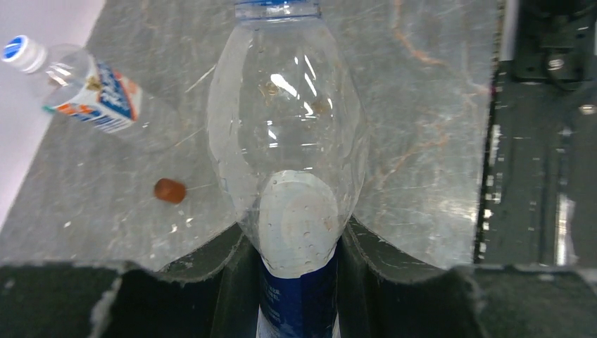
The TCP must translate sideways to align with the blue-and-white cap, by 0.254m to the left.
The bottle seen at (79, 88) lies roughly 0.298m from the fingertips.
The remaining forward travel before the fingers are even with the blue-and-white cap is 0.181m.
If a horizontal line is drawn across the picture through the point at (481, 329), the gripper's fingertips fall above it.
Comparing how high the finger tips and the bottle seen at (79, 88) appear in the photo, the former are lower.
